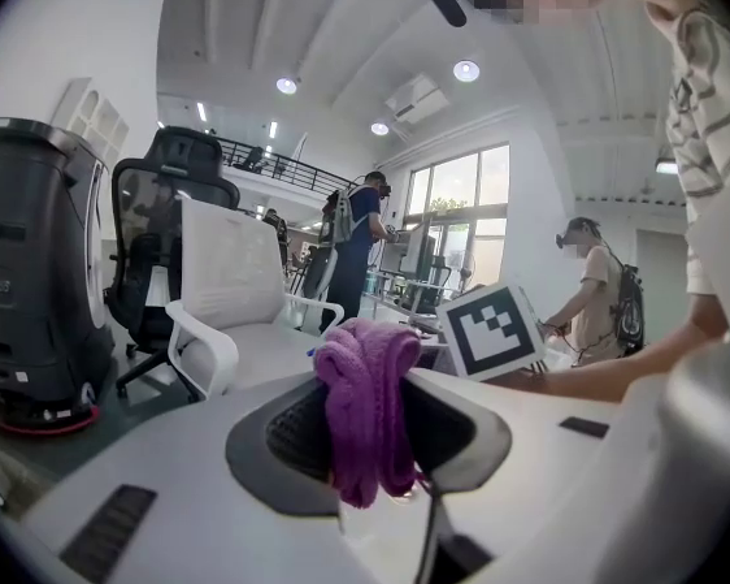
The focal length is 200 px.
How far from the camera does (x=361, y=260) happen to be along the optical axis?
59.66 inches

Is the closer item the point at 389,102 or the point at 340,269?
the point at 340,269

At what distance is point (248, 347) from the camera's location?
0.582 metres

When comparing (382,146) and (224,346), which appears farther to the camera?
(382,146)

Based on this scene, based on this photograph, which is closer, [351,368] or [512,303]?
[351,368]

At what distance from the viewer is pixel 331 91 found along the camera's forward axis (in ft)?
12.735

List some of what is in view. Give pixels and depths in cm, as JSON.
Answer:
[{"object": "purple cloth", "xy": [366, 398], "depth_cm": 8.9}]

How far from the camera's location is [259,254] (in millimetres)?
748

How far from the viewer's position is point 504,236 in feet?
11.807

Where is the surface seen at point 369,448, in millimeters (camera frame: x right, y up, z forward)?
(3, -80, 87)

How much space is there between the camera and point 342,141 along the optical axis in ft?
17.113

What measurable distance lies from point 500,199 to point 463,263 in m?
1.717

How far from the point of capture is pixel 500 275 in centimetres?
338.8

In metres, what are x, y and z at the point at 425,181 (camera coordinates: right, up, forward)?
(1.908, 3.416, 5.408)

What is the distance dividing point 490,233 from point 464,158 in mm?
2331

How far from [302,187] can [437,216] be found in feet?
13.178

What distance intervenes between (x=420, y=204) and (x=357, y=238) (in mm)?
5066

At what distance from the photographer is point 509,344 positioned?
0.121m
